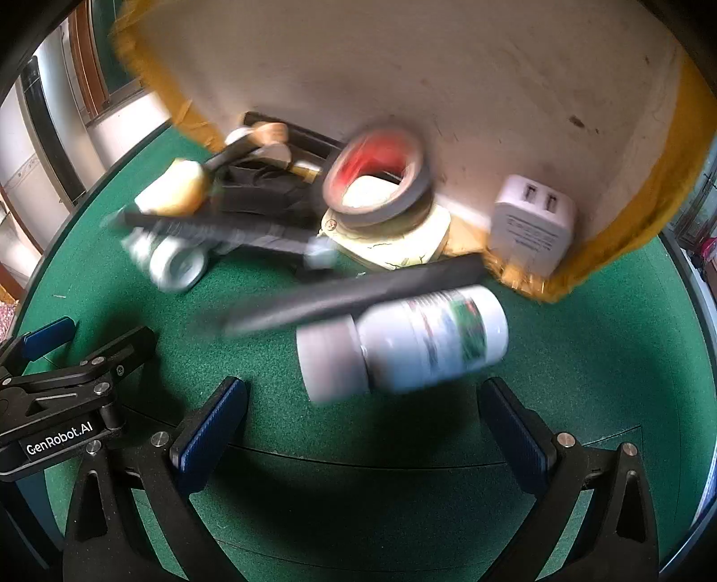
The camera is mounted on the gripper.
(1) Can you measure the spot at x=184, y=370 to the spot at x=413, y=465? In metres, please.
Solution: About 0.113m.
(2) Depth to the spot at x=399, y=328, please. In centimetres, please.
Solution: Estimated at 9.0cm.
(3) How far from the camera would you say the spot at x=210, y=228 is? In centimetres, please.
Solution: Maybe 11.1cm.
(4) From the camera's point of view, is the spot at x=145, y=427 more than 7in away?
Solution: no
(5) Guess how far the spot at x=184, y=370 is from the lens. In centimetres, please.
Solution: Looks like 11.3cm.
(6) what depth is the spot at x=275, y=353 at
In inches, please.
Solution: About 4.7in from the camera.
